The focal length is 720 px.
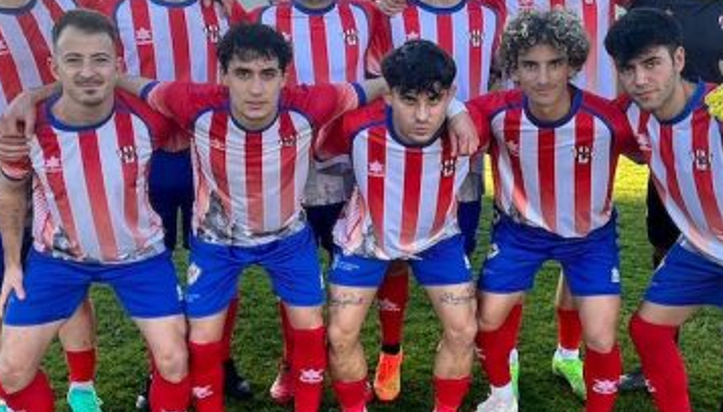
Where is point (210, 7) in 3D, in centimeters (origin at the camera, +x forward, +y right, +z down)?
(326, -67, -89)

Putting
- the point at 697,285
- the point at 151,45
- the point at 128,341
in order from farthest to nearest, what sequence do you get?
1. the point at 128,341
2. the point at 151,45
3. the point at 697,285

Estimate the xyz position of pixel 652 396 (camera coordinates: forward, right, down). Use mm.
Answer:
(3140, 1280, 837)

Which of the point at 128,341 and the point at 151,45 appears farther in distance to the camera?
the point at 128,341

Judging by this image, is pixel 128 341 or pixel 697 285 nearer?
pixel 697 285

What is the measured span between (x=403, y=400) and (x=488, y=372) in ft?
1.48

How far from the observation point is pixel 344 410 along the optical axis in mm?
3052

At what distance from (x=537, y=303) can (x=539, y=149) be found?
5.77 ft

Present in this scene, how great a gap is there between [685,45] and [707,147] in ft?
2.26

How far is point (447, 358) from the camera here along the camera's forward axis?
9.89ft

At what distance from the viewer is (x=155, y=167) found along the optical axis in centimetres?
319

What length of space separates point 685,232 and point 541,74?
84 cm

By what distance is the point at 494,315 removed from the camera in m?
3.02

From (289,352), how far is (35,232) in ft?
3.74

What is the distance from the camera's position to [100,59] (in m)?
2.65

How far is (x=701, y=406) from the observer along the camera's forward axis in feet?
10.8

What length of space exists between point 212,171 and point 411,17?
1.18 meters

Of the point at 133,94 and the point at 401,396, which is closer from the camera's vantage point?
the point at 133,94

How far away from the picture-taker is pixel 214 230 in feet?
9.75

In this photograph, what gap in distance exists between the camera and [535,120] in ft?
9.35

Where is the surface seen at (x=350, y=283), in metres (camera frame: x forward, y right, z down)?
(2.99, -0.04, 0.31)

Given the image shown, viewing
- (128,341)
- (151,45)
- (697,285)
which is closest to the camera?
(697,285)

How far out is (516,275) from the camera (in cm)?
302
